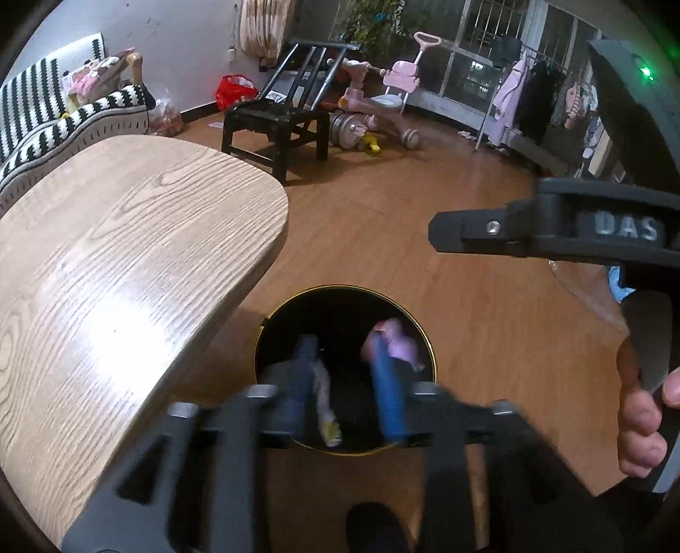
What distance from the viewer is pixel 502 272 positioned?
901 mm

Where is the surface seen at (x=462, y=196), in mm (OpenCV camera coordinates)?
(649, -428, 1254)

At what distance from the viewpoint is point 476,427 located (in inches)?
2.38

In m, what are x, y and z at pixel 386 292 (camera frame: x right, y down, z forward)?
(0.128, 0.046, 0.741)

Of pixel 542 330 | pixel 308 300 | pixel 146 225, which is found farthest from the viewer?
pixel 542 330

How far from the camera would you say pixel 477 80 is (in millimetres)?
2010

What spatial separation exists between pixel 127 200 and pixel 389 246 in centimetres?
78.6

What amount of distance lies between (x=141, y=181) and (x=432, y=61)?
325.1 cm

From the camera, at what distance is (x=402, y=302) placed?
72.6 cm

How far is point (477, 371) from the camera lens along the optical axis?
61.1 cm

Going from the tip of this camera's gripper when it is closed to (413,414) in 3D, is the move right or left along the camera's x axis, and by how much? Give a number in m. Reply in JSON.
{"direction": "right", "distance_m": 0.021}

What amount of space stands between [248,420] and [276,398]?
1.4cm

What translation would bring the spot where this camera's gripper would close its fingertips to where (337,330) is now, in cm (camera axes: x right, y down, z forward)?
(-0.7, 6.2, 33.3)

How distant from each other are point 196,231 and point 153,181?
11.3 cm

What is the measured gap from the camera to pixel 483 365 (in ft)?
2.050

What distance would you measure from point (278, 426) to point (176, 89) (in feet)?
7.158

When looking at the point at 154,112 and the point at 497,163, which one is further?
the point at 497,163

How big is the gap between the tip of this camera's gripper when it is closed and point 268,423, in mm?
69

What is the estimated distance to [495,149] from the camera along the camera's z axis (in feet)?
7.282

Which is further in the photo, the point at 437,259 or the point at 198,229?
the point at 437,259

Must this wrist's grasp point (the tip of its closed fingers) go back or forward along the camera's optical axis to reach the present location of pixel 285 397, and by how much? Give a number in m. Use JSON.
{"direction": "back", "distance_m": 0.055}

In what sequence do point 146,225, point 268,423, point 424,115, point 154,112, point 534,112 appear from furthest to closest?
1. point 424,115
2. point 534,112
3. point 154,112
4. point 146,225
5. point 268,423

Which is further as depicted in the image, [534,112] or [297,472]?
[534,112]

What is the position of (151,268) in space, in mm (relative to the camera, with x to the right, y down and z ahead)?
(-124, -5, 138)

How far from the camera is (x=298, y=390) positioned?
0.080 meters

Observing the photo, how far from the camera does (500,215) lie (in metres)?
0.090

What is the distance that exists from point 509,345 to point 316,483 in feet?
2.201
